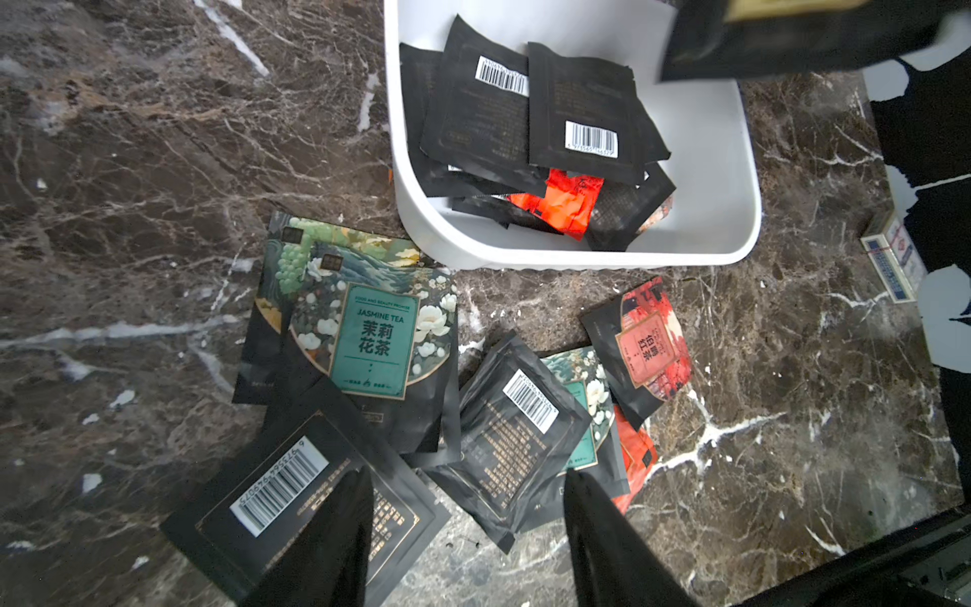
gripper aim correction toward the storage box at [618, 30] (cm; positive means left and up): [-10.1, 13.6]
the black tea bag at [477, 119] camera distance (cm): 19.8
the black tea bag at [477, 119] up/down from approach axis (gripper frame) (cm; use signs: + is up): 8.4
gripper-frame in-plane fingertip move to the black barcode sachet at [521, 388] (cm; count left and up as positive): [-2.7, -5.3]
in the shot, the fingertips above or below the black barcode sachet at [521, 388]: below
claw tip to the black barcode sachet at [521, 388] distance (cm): 11.5
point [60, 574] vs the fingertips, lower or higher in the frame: lower
